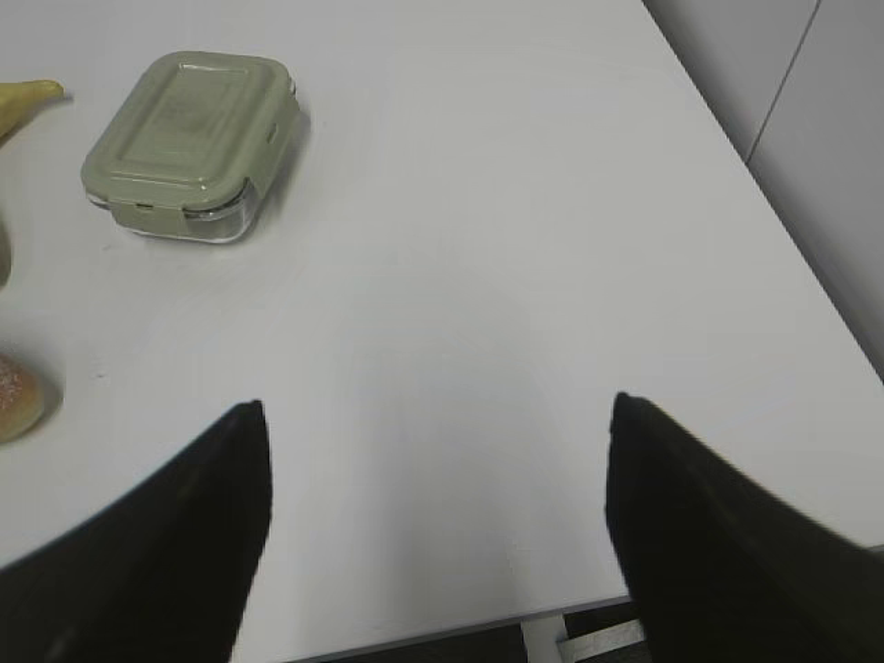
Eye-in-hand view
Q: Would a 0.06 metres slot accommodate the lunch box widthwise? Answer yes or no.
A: no
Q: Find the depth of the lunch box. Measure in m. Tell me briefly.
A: Close to 0.408 metres.
